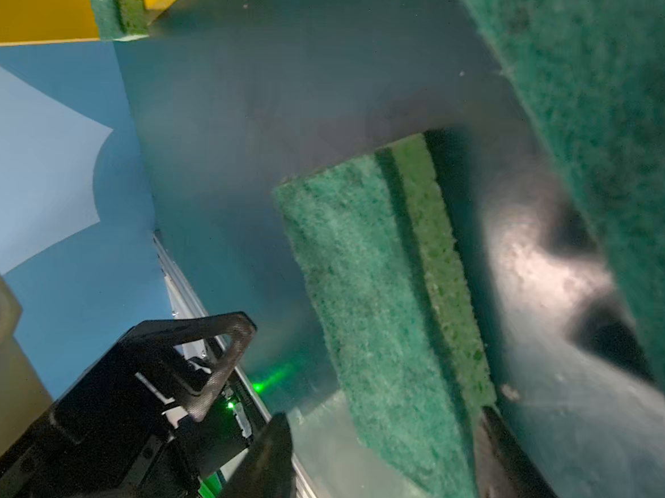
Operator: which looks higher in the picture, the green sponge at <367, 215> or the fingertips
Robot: The green sponge at <367, 215>.
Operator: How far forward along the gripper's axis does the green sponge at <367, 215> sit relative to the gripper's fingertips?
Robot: 4 centimetres.
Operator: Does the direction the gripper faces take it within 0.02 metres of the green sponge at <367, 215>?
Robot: Nope.
